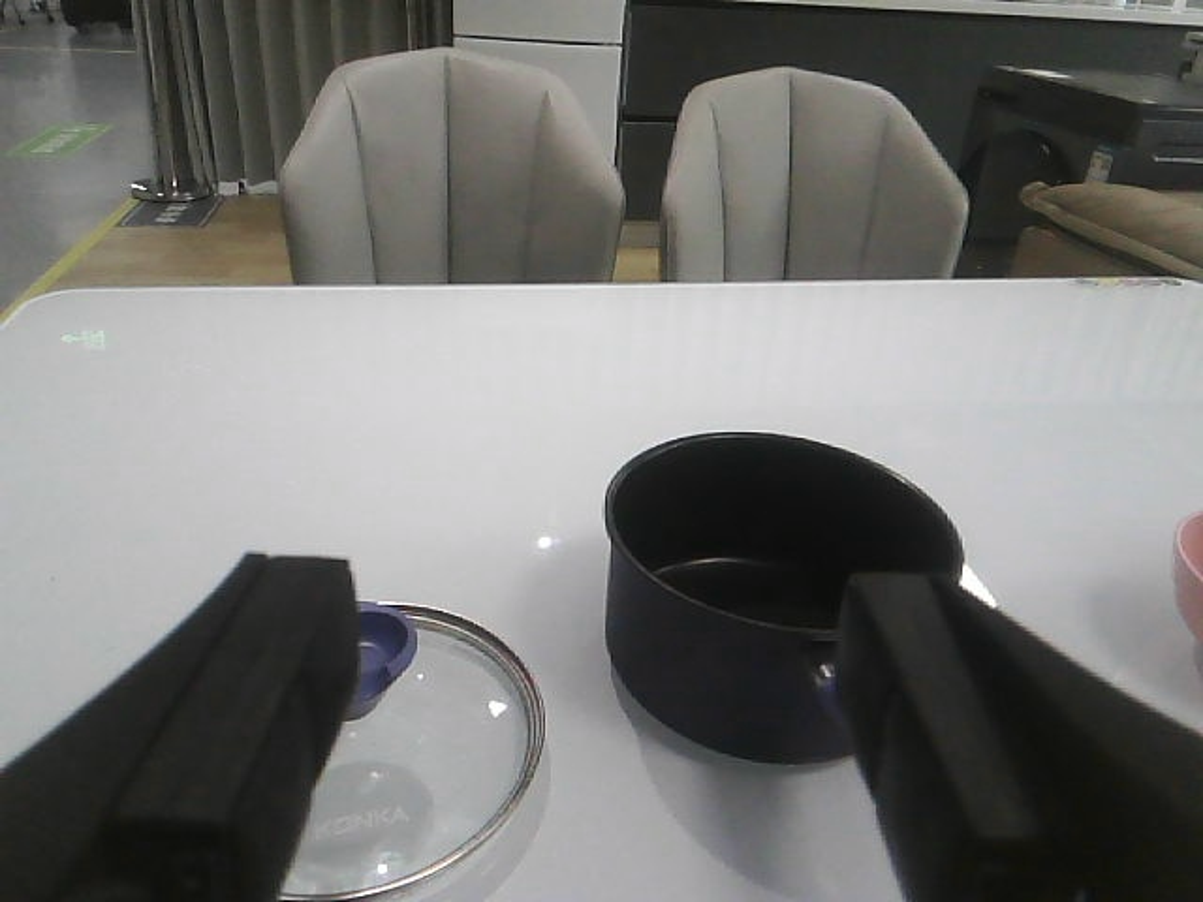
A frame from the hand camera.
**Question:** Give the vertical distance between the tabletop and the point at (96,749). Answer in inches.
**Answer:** 10.7 inches.

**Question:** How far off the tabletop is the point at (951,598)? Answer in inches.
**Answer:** 10.7 inches.

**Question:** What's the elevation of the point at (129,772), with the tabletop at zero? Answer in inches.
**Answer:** 10.8 inches.

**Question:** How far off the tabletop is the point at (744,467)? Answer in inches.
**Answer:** 2.8 inches.

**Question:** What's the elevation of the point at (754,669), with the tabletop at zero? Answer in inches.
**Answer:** 2.5 inches.

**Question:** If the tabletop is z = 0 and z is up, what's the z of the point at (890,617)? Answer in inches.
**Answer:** 10.6 inches.

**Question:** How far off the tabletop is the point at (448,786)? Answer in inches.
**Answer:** 0.0 inches.

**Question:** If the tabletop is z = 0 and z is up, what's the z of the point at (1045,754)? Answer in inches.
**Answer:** 10.8 inches.

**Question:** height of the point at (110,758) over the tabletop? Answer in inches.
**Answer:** 10.8 inches.

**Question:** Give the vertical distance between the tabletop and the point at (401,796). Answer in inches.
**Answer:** 0.0 inches.

